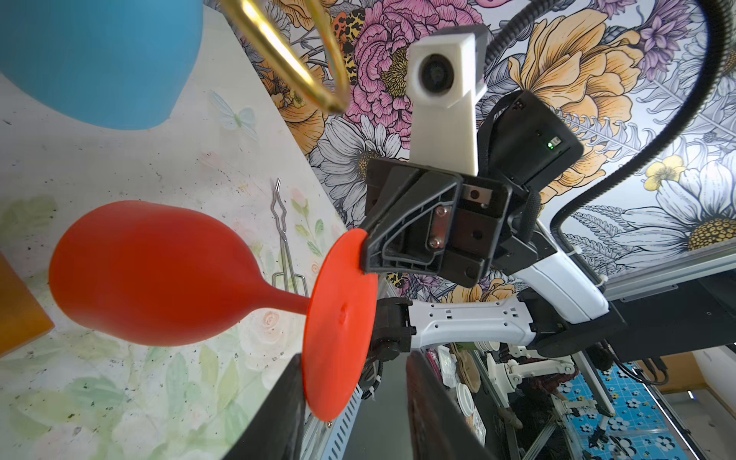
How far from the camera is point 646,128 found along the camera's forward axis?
0.52 meters

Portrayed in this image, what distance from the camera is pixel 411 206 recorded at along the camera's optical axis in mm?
147

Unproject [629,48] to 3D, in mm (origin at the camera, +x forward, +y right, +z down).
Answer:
(494, 518, -308)

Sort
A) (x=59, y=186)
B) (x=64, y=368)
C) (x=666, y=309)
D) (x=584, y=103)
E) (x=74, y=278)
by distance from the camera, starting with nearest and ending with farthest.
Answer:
(x=74, y=278) < (x=64, y=368) < (x=59, y=186) < (x=584, y=103) < (x=666, y=309)

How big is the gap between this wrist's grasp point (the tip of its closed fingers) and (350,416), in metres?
0.45

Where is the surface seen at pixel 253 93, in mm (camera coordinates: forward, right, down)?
(618, -252, -286)

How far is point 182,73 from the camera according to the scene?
0.542 feet

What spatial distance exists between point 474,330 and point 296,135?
65.0cm

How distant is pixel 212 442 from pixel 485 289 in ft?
2.21

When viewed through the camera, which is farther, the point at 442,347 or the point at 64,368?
the point at 442,347

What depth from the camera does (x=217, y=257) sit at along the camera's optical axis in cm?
13.4

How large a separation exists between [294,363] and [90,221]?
5.82 inches

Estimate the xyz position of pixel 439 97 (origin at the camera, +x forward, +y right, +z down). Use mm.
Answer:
(154, 48, -69)

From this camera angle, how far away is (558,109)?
554 mm

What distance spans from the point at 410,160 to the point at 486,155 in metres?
0.08

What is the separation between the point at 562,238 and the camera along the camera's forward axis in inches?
11.76

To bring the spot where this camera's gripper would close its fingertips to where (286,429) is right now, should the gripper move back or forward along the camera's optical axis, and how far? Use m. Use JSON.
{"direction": "back", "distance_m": 0.027}

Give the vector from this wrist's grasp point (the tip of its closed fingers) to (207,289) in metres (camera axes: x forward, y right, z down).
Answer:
(0.034, -0.074, -0.020)

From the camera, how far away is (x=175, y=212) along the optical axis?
0.486 ft

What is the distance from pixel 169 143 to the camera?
15.18 inches

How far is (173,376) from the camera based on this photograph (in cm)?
27.7

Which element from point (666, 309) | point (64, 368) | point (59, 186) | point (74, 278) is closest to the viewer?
point (74, 278)

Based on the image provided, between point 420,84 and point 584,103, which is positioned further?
point 584,103

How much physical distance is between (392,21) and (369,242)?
25.90 inches

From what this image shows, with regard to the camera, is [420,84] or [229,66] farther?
[229,66]

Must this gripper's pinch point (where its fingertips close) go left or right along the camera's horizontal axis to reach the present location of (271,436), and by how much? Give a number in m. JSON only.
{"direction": "left", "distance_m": 0.019}

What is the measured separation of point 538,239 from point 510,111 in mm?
153
